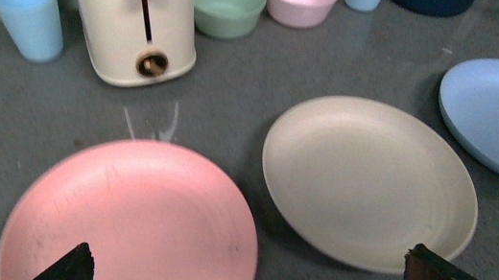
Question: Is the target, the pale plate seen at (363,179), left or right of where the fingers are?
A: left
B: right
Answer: B

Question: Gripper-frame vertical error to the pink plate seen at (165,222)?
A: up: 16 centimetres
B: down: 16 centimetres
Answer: B

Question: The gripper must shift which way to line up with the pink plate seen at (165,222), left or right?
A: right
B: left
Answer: B

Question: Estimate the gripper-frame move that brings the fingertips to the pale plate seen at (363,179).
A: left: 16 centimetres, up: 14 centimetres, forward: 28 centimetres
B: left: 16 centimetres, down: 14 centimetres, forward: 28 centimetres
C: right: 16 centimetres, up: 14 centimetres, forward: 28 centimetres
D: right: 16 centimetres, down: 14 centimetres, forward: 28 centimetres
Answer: D

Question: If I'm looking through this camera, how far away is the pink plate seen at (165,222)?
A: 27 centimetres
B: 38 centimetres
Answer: B

